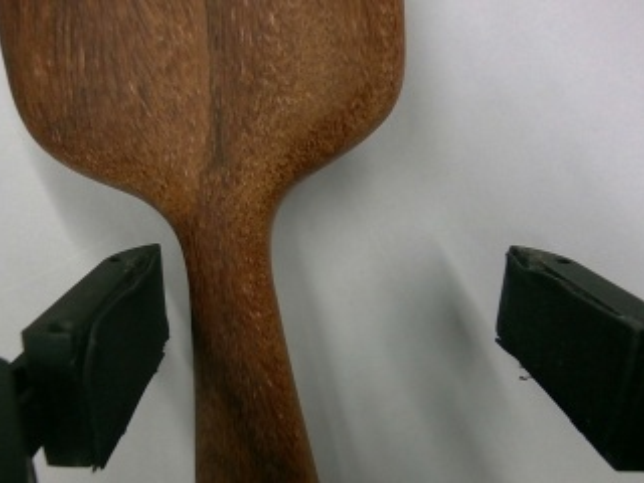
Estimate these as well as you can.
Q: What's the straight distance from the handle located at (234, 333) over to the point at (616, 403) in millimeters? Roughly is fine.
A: 64mm
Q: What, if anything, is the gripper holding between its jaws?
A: The gripper isn't holding anything; its jaws are open.
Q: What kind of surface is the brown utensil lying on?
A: The brown utensil is lying on a plain, pale surface.
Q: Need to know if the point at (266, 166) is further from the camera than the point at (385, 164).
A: Nope
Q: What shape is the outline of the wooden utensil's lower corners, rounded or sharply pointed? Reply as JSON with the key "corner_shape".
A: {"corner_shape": "rounded"}
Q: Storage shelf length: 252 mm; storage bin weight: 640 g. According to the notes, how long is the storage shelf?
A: The storage shelf is 252 mm long.
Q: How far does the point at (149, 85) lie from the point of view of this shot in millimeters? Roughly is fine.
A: 79mm
